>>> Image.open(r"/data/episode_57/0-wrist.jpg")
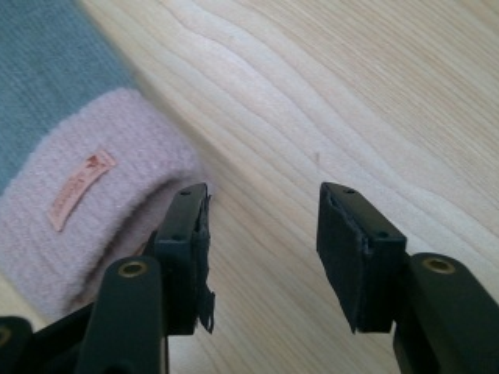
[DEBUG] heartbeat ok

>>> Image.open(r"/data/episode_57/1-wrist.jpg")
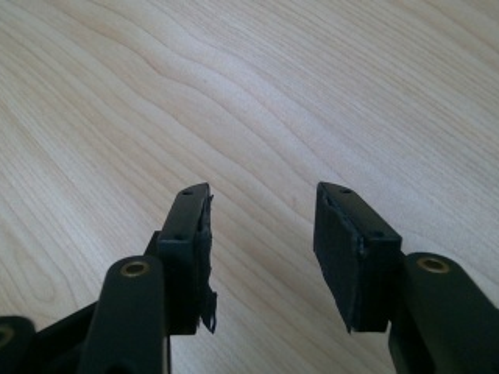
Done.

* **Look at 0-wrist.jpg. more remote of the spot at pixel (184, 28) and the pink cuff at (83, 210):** The spot at pixel (184, 28).
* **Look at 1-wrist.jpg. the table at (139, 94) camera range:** 171mm.
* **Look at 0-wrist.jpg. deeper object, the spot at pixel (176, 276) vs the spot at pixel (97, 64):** The spot at pixel (97, 64).
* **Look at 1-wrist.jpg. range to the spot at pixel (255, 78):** 170mm.
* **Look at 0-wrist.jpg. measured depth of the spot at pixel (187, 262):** 70mm.
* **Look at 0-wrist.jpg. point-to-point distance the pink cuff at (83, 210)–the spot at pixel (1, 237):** 36mm.
